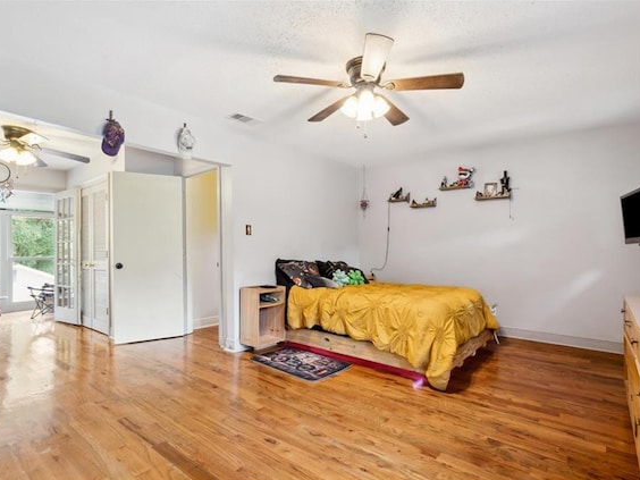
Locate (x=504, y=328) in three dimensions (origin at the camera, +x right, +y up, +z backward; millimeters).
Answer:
(2312, -1112, -4397)

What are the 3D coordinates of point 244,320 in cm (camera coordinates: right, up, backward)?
(-84, -89, -386)

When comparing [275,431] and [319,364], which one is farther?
[319,364]

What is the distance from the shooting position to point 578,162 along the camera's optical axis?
13.0ft

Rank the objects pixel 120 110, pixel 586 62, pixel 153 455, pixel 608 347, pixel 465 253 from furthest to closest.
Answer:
pixel 465 253
pixel 608 347
pixel 120 110
pixel 586 62
pixel 153 455

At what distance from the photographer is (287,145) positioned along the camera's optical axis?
4.54m

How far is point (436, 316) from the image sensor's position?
2.89 meters

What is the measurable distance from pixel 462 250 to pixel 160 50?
4092 mm

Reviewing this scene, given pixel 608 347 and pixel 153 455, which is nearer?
pixel 153 455

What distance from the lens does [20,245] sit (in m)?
6.57

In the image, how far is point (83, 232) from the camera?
5144mm

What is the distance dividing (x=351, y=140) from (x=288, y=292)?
6.53 ft

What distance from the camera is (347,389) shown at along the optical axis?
2833 millimetres

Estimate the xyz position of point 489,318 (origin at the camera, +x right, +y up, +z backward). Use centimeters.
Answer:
(186, -86, -385)

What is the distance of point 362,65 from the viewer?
209 cm

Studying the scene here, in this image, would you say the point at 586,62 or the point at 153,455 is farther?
the point at 586,62

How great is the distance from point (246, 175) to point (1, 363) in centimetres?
309

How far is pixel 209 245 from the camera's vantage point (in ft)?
17.1

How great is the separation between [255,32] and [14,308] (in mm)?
7187

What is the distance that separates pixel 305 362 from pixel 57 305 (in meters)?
4.52

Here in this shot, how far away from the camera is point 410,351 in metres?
2.92

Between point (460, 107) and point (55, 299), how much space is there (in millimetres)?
6399

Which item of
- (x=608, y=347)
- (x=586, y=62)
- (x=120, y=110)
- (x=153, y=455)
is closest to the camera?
(x=153, y=455)
